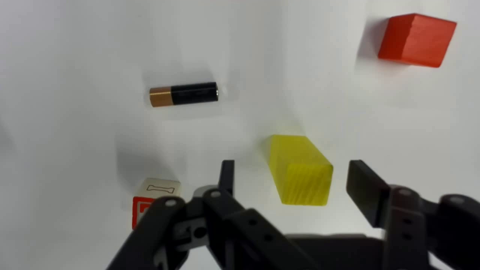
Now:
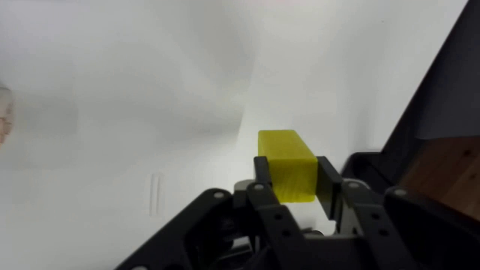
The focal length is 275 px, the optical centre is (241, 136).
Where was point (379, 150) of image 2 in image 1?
out of view
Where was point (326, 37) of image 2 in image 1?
[463, 114]
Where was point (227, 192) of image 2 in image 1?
on the gripper
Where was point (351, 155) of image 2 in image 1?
out of view
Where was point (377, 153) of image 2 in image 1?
out of view
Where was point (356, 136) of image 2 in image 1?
out of view
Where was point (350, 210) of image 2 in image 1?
on the gripper
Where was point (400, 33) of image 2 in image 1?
out of view
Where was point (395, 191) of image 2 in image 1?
on the gripper
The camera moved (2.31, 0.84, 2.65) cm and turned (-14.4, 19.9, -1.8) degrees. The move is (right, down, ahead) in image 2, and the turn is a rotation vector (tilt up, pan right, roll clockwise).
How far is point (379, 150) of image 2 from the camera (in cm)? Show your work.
Same point in image 1: out of view, so can't triangulate
Estimated depth ≈ 34.4 cm
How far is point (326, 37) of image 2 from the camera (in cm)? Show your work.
Same point in image 1: (463, 114)
Lens distortion: small
Corrected for the turn = (463, 114) rotated by (14.4, -19.9, 1.8) degrees = (343, 57)
Shift in y = 57 - 37 = 20 px
Pixels from centre = 57 - 136 = -79 px
Depth = (focal length * move down - pixels from centre * move ahead) / shift = (275 * 0.84 - (-79) * 2.65) / 20 = (231 - (-209.35)) / 20 = 440.35 / 20 = 22.0 cm
